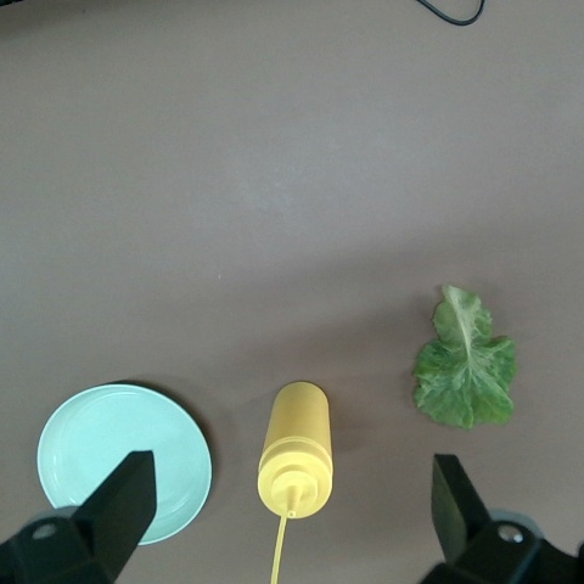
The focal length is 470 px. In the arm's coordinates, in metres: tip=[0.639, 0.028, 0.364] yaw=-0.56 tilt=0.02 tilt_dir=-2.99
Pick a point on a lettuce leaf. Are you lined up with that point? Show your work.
Lettuce leaf: pixel (466, 368)
Going straight down, the gripper lands at: (322, 304)
Gap right in the picture ≈ 0.159 m
Gap up in the picture ≈ -0.070 m
Picture right, in the arm's axes = (cos(yaw), sin(yaw)) = (cos(-0.56), sin(-0.56)) = (0.847, -0.531)
Picture up, in the arm's axes = (-sin(yaw), cos(yaw)) = (0.531, 0.847)
Move = gap right * picture right + gap up * picture up = 0.159 * (0.847, -0.531) + (-0.070) * (0.531, 0.847) = (0.098, -0.144) m
Goal = tip + move = (0.639, 0.028) + (0.098, -0.144) = (0.737, -0.116) m
Length of the move = sqrt(0.098^2 + (-0.144)^2) = 0.174 m
Lined up (within 0.02 m)? 0.174 >= 0.02, so no
